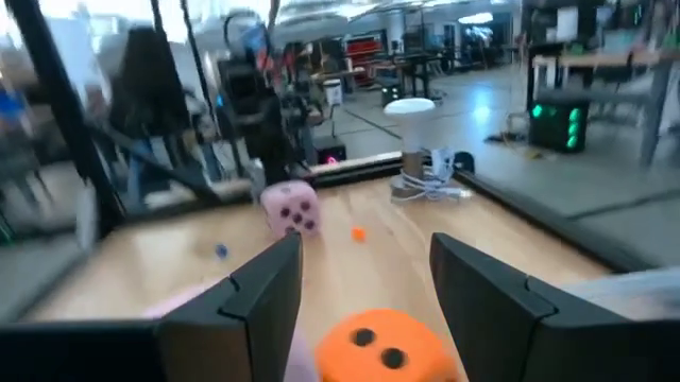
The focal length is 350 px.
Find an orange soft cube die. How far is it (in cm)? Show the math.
Location: (380, 348)
Edges: (319, 345), (443, 345)
Apparent span = 443 − 319 = 124 px
Actual span ≈ 8.4 cm
Depth = focal length × actual span ÷ apparent span = 350 × 8.4 ÷ 124 = 23.7 cm
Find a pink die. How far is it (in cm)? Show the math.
Location: (289, 200)
Edges: (266, 211), (317, 206)
Apparent span = √((317 − 266)² + (211 − 206)²) = 51 px
Actual span ≈ 8.1 cm
Depth = focal length × actual span ÷ apparent span = 350 × 8.1 ÷ 51 = 55.6 cm
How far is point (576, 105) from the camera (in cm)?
310.0
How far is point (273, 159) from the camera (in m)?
0.738
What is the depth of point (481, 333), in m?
0.076
